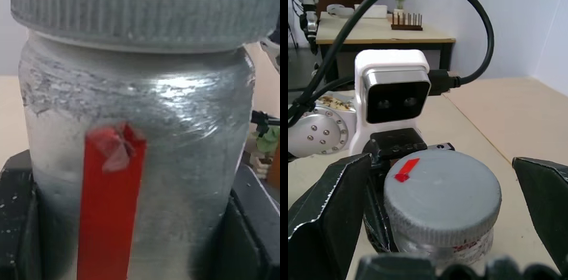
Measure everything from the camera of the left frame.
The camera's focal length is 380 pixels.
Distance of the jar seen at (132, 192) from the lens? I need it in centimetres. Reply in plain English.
In camera coordinates, the jar seen at (132, 192) has a depth of 6.1 cm.
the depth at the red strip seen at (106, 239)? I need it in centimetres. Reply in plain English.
From the lens, the red strip seen at (106, 239) is about 6.4 cm away.
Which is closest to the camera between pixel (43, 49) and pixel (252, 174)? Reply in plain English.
Checking pixel (43, 49) against pixel (252, 174), the one with less depth is pixel (43, 49).
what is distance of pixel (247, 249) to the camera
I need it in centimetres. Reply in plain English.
Along the camera's viewing axis, pixel (247, 249) is 6.7 cm out.
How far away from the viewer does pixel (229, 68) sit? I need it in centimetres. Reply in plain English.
Measured from the camera, pixel (229, 68) is 6.3 cm away.
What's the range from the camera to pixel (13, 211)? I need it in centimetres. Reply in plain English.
In camera coordinates, pixel (13, 211) has a depth of 6.6 cm.
